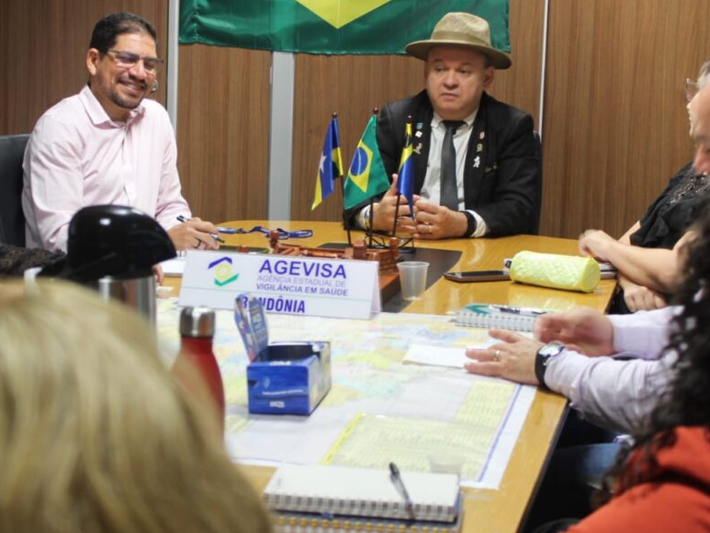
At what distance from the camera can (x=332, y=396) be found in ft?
6.68

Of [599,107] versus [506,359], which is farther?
[599,107]

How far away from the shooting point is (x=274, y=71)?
17.0ft

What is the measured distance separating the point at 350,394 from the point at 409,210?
1.87m

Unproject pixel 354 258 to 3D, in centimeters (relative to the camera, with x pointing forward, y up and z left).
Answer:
(305, 2, 0)

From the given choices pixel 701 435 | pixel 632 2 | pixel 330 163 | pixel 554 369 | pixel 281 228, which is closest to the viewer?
pixel 701 435

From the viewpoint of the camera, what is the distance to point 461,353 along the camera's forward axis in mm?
2344

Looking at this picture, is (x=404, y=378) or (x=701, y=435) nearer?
(x=701, y=435)

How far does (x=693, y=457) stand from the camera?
1131 millimetres

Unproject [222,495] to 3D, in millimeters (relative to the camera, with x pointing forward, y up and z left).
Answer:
(602, -116, 67)

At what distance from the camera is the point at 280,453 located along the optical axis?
1.74 m

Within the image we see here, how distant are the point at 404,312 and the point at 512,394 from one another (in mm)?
664

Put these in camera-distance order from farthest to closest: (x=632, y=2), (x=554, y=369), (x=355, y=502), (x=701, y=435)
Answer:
(x=632, y=2) > (x=554, y=369) > (x=355, y=502) > (x=701, y=435)

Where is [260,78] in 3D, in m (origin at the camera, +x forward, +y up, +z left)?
(5.20, 0.82, 0.41)

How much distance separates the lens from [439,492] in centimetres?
148

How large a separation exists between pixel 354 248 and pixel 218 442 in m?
2.52

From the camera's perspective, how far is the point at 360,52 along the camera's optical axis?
508 centimetres

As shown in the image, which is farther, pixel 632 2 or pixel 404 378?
pixel 632 2

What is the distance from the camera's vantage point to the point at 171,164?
425 cm

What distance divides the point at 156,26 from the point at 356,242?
6.60 ft

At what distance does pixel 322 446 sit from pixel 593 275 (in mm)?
1527

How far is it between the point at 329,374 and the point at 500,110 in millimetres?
2504

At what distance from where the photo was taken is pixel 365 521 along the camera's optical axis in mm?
1450
